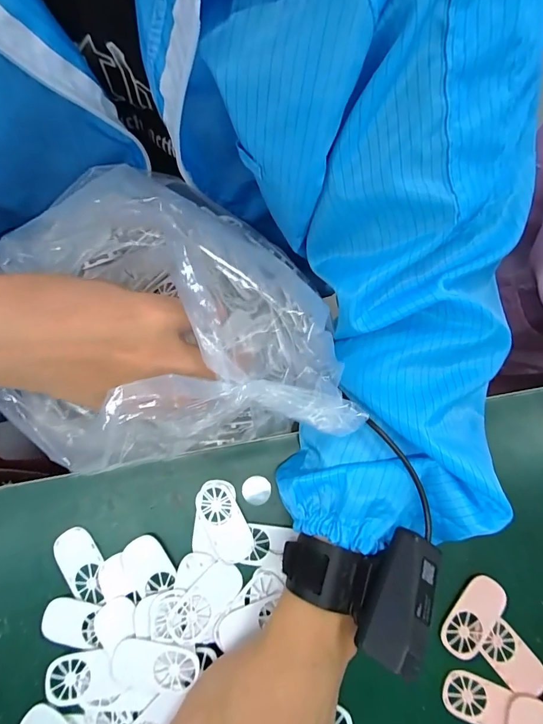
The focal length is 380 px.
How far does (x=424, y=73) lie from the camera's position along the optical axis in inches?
7.15

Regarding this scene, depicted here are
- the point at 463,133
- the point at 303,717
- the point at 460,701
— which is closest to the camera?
the point at 463,133

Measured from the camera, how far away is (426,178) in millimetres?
209

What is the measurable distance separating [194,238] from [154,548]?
0.24 m

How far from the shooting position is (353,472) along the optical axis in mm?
239

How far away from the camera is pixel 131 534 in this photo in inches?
11.39

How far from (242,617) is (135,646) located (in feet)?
0.24

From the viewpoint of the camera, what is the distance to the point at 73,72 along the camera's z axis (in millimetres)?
211

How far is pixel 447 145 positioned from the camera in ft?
0.66

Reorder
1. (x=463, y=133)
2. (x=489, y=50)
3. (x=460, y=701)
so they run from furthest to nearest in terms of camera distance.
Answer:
(x=460, y=701) → (x=463, y=133) → (x=489, y=50)

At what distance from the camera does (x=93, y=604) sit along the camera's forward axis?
27.9cm

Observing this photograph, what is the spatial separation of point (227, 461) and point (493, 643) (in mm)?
233

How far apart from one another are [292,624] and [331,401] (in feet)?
0.44

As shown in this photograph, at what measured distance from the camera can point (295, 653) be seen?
22.5 cm

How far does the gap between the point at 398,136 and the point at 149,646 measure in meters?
0.35

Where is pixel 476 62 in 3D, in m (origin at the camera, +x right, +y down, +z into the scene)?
(0.096, -0.140, 0.179)

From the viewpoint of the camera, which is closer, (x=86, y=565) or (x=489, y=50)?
(x=489, y=50)

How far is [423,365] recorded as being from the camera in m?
0.25

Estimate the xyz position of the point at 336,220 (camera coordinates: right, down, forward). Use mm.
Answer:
(42, -91, 246)

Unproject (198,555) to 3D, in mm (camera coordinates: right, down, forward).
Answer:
(-54, 144, 285)

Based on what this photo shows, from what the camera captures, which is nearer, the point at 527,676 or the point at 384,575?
the point at 384,575

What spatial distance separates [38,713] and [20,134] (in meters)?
0.38
